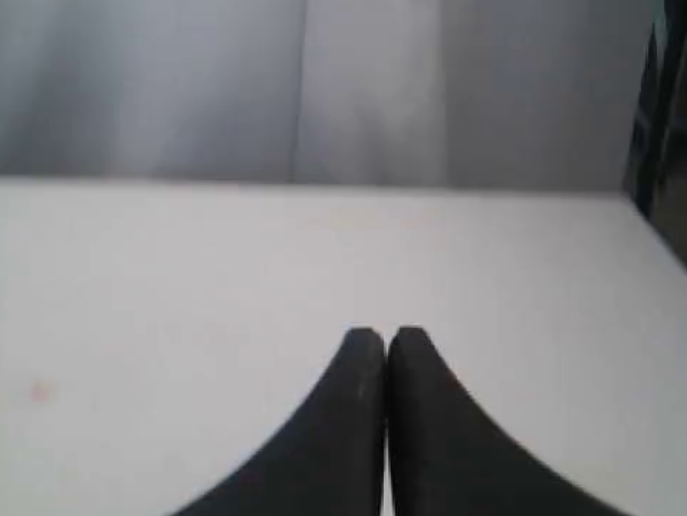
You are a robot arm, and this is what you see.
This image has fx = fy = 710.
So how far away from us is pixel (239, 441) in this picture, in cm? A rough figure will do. Roughly 41 cm from the viewpoint.
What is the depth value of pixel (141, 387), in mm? Its depth is about 449 mm.
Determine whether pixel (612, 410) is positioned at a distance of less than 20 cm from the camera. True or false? False.
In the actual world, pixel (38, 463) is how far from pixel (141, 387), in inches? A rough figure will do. They're about 3 in apart.
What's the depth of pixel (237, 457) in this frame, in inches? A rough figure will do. It's 16 in away.
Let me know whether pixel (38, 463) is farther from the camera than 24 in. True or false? False.
